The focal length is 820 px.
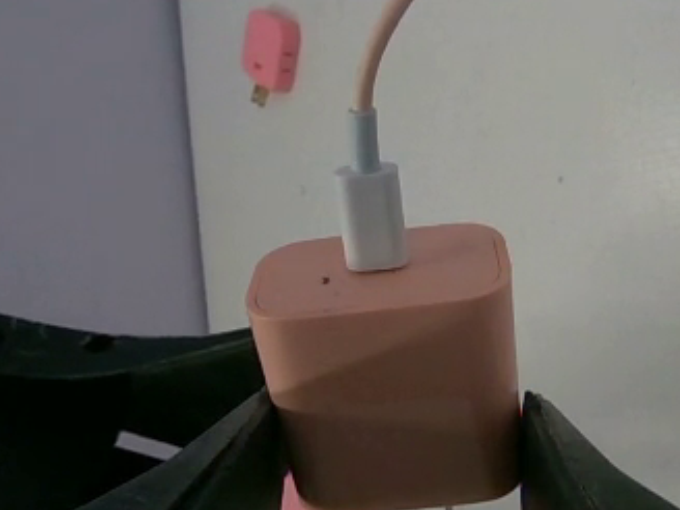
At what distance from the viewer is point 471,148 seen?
0.48m

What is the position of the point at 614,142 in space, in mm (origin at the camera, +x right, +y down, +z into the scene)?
(135, -56, 392)

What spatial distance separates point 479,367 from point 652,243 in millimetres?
281

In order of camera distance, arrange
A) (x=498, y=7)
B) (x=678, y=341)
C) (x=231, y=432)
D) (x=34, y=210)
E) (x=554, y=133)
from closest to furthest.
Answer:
1. (x=231, y=432)
2. (x=678, y=341)
3. (x=554, y=133)
4. (x=498, y=7)
5. (x=34, y=210)

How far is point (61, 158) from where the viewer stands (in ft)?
2.61

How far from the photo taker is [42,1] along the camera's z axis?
2.629 feet

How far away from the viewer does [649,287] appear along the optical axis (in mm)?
377

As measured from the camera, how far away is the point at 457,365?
125 millimetres

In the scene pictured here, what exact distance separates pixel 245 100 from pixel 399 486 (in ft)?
2.08

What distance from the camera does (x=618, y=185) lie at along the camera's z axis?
15.38 inches

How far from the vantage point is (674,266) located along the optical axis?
364 mm

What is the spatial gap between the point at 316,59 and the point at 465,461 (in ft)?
1.74

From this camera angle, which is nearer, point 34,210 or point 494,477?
point 494,477

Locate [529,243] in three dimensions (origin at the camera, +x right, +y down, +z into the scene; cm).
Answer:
(10.6, -0.6, 44.6)

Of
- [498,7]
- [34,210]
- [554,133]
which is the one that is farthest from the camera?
[34,210]

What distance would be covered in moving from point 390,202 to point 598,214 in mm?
302

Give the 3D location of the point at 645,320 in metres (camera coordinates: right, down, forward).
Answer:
(0.148, 0.031, 0.380)

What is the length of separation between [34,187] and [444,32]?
17.69 inches

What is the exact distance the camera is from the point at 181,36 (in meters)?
0.87

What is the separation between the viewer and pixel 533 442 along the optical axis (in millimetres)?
121

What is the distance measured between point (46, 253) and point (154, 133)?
159 millimetres

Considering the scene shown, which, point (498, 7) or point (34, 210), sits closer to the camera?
point (498, 7)

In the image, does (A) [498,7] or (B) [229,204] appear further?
(B) [229,204]
